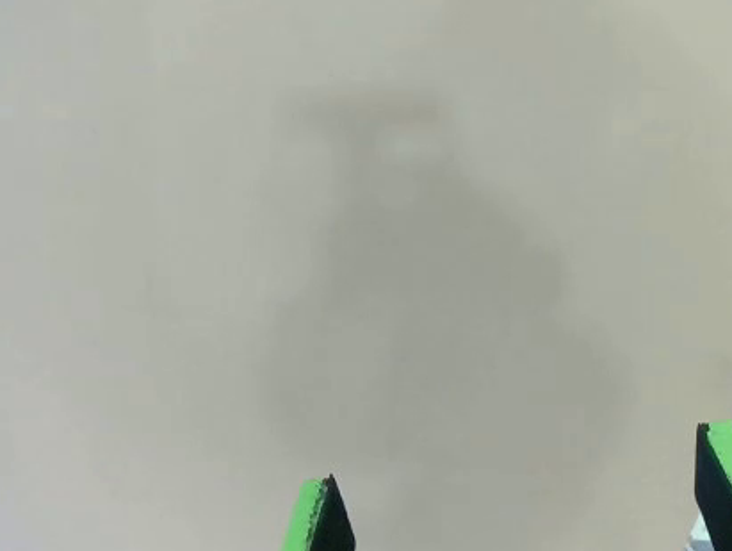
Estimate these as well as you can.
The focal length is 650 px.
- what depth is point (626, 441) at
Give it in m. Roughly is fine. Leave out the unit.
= 0.38
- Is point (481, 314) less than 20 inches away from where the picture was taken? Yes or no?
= Yes.
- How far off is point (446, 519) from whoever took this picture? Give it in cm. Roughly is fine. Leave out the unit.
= 40
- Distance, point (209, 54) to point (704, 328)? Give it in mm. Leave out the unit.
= 337
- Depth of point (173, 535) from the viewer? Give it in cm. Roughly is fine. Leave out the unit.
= 41
